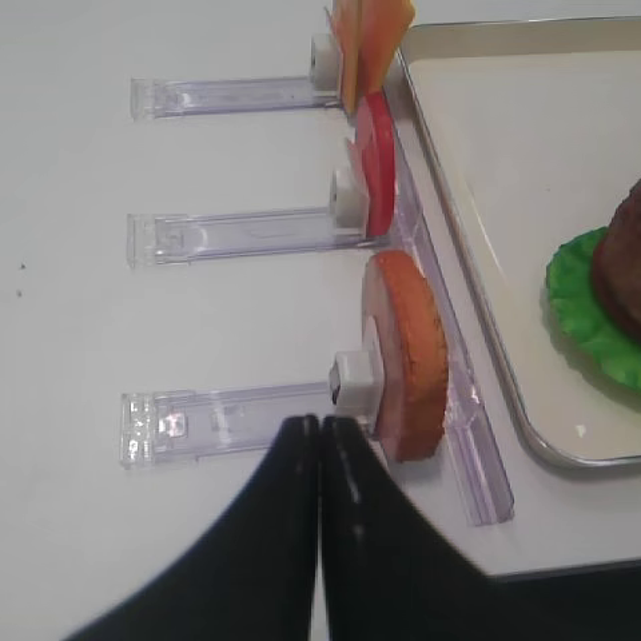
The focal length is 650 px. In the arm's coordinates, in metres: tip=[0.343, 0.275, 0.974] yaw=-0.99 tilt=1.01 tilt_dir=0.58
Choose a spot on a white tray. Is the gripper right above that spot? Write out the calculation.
White tray: pixel (489, 148)
Where the gripper would land: (318, 631)
Offset right in the image ≈ 0.117 m
Offset up in the image ≈ 0.284 m
Image right, in the arm's axes = (cos(yaw), sin(yaw)) = (cos(-0.99), sin(-0.99)) = (0.549, -0.836)
Image up, in the arm's axes = (-sin(yaw), cos(yaw)) = (0.836, 0.549)
Move = offset right × image right + offset up × image up = 0.117 × (0.549, -0.836) + 0.284 × (0.836, 0.549) = (0.302, 0.058) m
Goal = tip + move = (0.343, 0.275) + (0.302, 0.058) = (0.645, 0.333) m
Distance to move = √(0.302² + 0.058²) = 0.308 m
Lined up (within 0.02 m)? 0.308 ≥ 0.02, so no
